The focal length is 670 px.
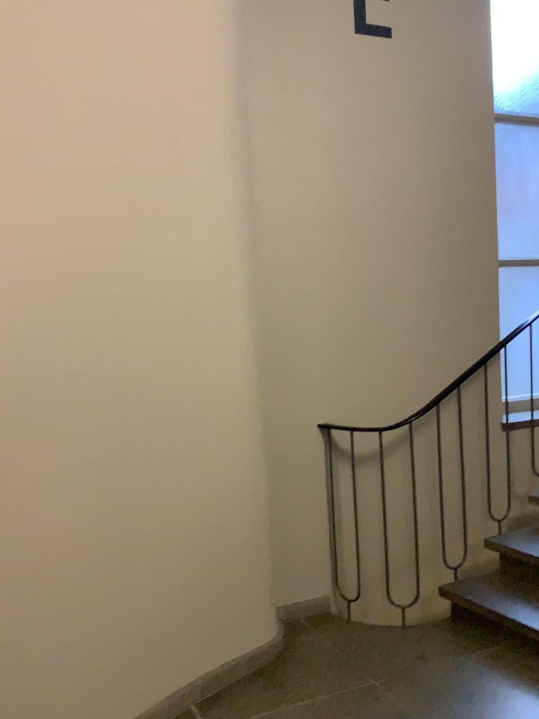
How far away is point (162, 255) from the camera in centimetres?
243

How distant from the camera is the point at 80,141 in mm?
2134

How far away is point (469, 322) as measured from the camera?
360 cm

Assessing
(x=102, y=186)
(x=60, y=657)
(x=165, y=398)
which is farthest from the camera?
(x=165, y=398)

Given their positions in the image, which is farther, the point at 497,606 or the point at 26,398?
the point at 497,606

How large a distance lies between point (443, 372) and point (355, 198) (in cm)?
102

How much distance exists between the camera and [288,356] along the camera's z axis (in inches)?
125

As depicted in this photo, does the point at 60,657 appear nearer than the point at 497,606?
Yes

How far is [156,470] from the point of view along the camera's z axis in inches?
94.3

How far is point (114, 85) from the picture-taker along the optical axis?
7.39ft

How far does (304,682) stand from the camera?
2.57 meters

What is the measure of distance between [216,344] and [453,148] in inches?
71.3

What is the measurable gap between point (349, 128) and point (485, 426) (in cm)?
162

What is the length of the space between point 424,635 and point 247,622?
80cm

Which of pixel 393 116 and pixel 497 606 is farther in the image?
pixel 393 116

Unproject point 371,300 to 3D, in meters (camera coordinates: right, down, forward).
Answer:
(0.51, -0.30, 3.36)

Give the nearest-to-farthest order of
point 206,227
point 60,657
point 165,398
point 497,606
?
1. point 60,657
2. point 165,398
3. point 206,227
4. point 497,606

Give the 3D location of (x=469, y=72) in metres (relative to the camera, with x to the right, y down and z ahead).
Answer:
(1.05, -1.51, 3.57)

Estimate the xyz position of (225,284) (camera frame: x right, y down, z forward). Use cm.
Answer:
(-17, -30, 267)

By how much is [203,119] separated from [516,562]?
7.77ft

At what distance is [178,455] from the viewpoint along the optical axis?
2482 millimetres

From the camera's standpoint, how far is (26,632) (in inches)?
75.4

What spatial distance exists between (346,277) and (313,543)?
1.29m
